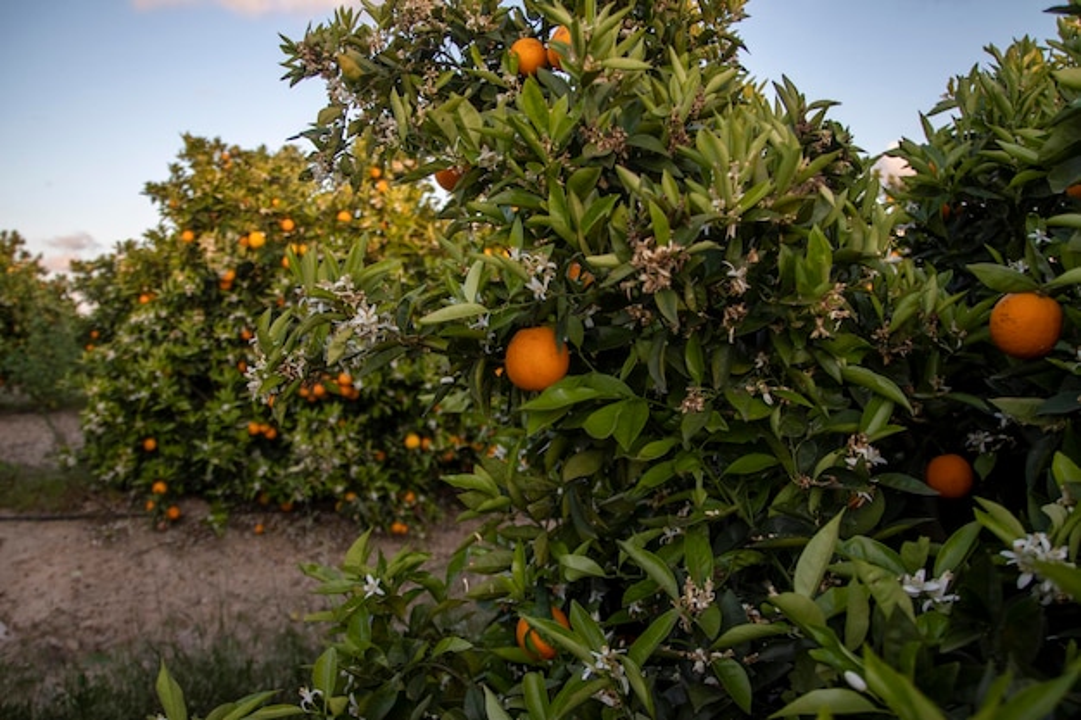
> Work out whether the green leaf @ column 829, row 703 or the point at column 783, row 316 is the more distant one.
the point at column 783, row 316
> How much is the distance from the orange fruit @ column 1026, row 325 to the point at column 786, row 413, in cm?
about 26.3 cm
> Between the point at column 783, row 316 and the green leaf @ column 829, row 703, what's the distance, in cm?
about 41.8 cm
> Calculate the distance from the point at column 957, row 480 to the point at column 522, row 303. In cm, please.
about 56.7 cm
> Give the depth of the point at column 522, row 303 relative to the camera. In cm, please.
about 119.1 cm
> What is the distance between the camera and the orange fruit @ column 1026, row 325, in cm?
about 114.2 cm
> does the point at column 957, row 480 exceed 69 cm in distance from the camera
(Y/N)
Y
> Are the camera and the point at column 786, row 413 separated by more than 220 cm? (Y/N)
N
